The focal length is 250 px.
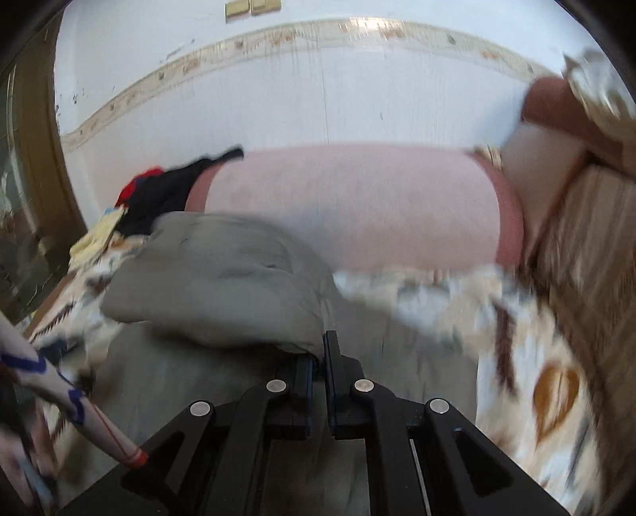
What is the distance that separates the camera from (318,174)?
1.530ft

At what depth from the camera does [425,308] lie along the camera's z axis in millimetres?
388

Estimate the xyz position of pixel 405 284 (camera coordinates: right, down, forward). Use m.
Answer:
(0.174, 0.023, 0.443)

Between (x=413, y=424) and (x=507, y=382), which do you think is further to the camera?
(x=507, y=382)

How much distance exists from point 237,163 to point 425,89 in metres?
0.564

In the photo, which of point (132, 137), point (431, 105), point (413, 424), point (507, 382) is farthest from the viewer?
point (132, 137)

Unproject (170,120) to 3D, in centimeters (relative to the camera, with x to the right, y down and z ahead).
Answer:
(-48.6, -51.8, 60.5)

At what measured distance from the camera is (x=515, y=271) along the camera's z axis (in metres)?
0.422

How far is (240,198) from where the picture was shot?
47.7cm

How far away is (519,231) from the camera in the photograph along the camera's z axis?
1.375ft

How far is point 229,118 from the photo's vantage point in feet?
1.999

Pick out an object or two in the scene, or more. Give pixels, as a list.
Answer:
- white sleeve (48, 377)

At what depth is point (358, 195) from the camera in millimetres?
449

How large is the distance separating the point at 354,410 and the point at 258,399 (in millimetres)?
32

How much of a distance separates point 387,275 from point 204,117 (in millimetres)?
715

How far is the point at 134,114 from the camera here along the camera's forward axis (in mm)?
577

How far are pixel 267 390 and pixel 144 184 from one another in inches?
32.51

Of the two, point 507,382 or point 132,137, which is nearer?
point 507,382
